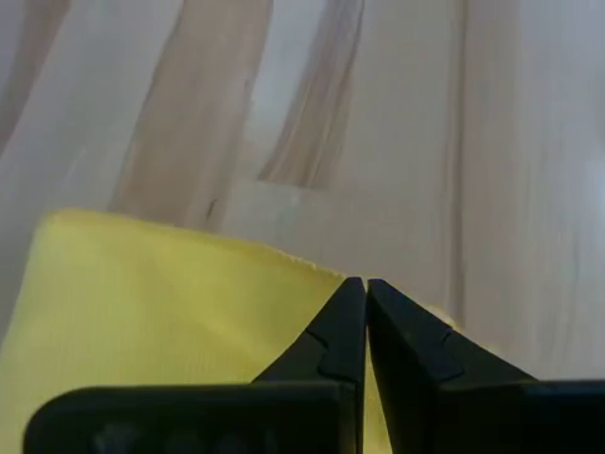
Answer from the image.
[request] Aligning with the yellow towel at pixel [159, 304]. Lateral correction? Vertical correction?
[reply] 7.5cm to the left, 2.4cm down
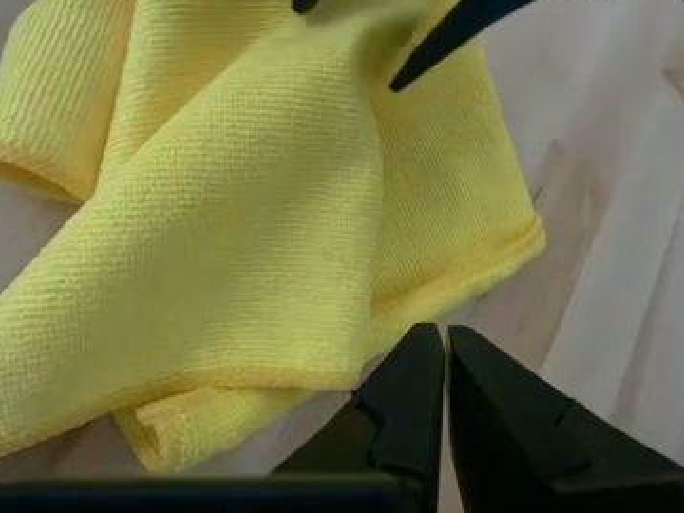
[request] Aligning with the yellow towel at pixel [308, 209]. Lateral correction? Vertical correction?
[reply] 3.1cm to the left, 0.9cm up
